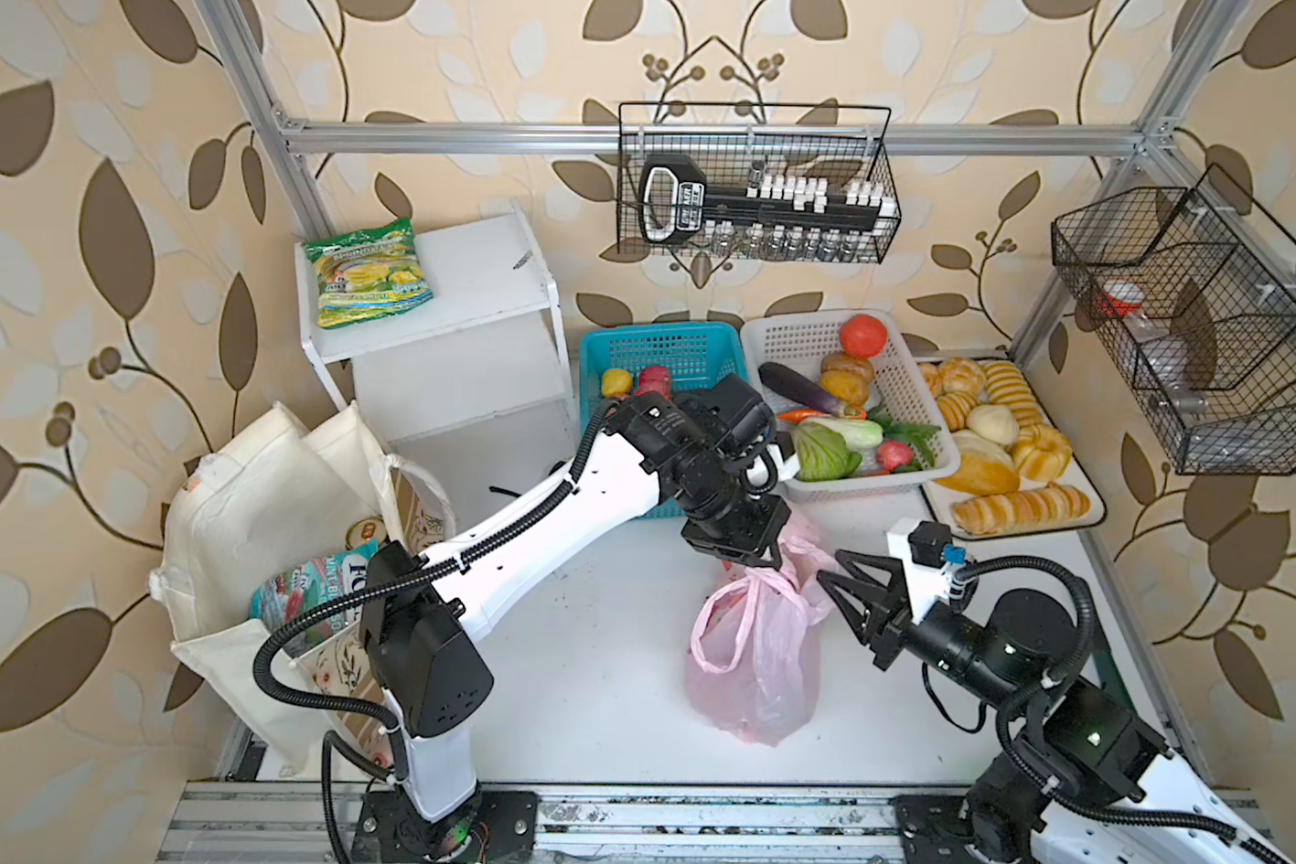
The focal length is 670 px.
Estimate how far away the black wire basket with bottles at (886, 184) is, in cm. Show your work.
Edges: (883, 262), (889, 105)
True size ≈ 20.4 cm
Size in pixels = √((889 − 883)² + (262 − 105)²) = 157 px
Depth = focal length × true size ÷ size in pixels = 670 × 20.4 ÷ 157 = 87.1 cm
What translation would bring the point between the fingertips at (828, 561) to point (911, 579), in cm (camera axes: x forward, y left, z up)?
-9.7, -4.9, 0.5
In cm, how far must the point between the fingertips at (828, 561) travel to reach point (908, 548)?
11.7
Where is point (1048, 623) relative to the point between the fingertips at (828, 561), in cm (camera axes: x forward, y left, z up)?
-16.3, -13.1, -1.4
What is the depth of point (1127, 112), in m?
0.915
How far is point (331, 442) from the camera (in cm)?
77.8
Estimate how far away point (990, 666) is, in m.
0.553
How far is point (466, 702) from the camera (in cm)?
49.1
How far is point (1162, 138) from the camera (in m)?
0.902
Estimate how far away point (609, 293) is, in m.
1.165
